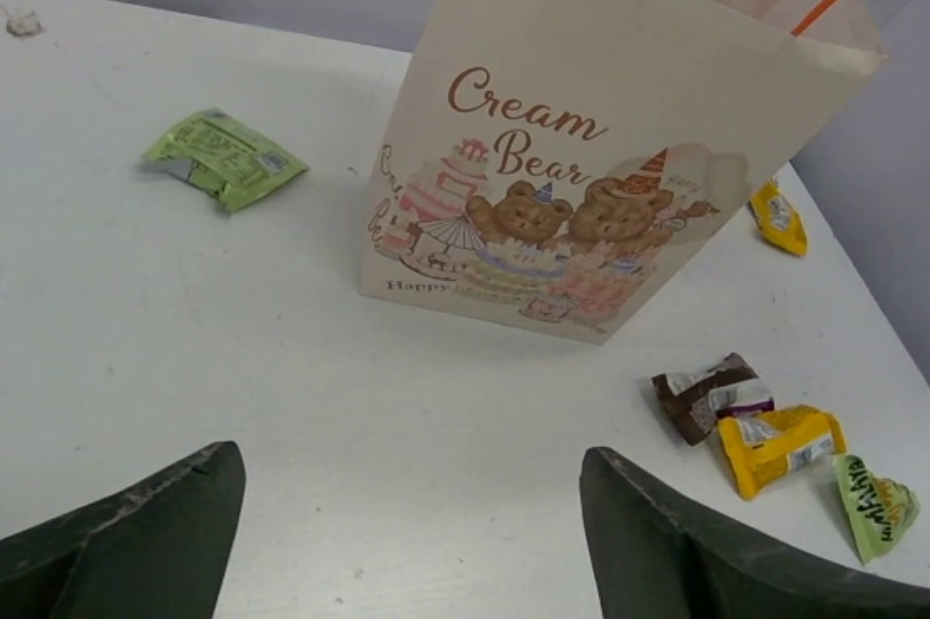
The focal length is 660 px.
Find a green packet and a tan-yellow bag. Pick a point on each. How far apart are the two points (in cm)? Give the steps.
Green packet: pixel (213, 153), depth ≈ 47.3 cm
Tan-yellow bag: pixel (584, 124), depth ≈ 36.1 cm
Gap across the image ≈ 24.4 cm
Depth gap = 47.3 - 36.1 = 11.2 cm
Total distance = sqrt(gap across the image^2 + depth gap^2) = sqrt(24.4^2 + 11.2^2) = 26.8 cm
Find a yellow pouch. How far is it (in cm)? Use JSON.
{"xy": [781, 228], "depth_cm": 69.4}
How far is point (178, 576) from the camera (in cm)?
11.5
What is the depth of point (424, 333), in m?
0.488
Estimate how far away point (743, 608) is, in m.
0.072
